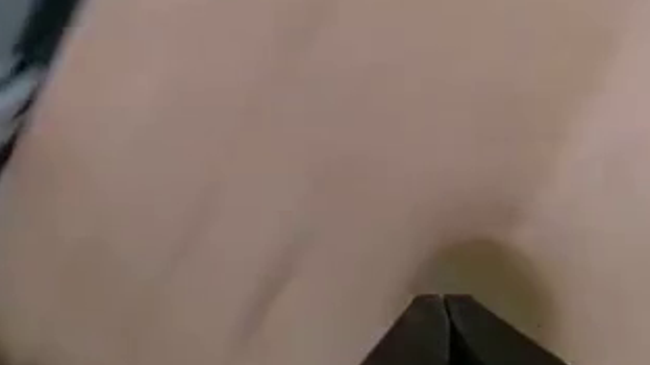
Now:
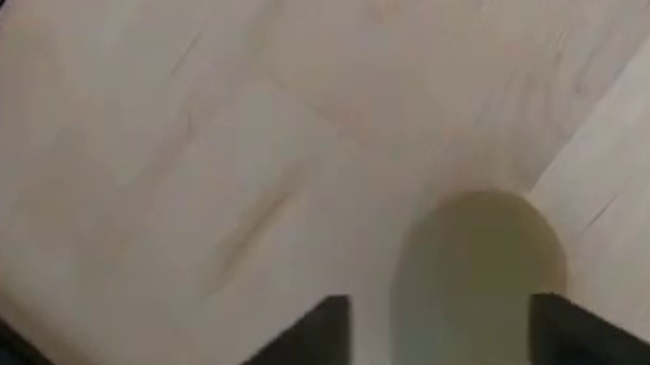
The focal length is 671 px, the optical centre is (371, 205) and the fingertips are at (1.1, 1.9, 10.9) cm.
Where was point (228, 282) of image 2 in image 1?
[251, 343]
